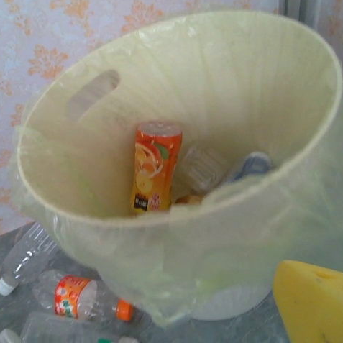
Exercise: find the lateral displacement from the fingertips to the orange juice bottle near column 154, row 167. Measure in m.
right 0.030 metres
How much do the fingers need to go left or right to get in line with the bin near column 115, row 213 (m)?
left 0.024 metres
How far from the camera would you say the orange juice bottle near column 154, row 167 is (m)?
0.376 metres
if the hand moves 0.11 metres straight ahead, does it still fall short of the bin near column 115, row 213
yes
